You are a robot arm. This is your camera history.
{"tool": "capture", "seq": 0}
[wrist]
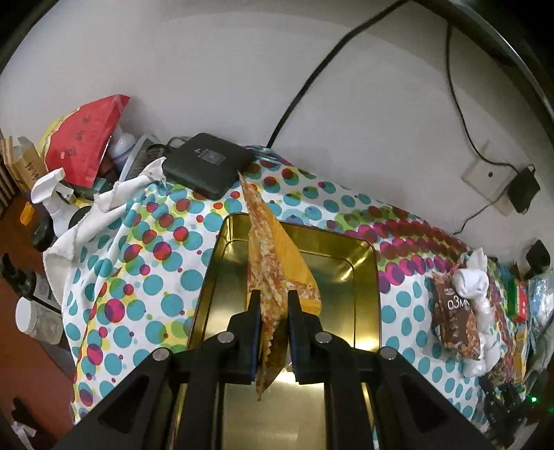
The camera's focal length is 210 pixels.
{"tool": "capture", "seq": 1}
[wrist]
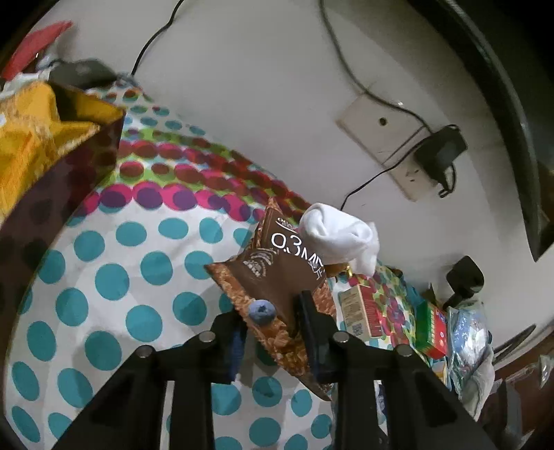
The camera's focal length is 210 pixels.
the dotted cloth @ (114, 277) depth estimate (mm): 110
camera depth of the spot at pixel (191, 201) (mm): 184
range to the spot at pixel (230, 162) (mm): 254
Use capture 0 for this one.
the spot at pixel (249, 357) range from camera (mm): 67
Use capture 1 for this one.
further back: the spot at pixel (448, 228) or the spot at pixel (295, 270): spot at pixel (448, 228)
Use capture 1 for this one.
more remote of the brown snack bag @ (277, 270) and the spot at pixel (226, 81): spot at pixel (226, 81)
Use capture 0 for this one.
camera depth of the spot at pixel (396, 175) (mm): 285
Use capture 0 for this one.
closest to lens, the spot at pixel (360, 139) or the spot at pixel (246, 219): spot at pixel (246, 219)
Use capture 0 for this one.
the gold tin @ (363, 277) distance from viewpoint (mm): 210
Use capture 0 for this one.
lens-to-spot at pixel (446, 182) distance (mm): 253
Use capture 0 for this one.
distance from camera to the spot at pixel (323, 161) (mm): 311
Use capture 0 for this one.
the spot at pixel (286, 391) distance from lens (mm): 167
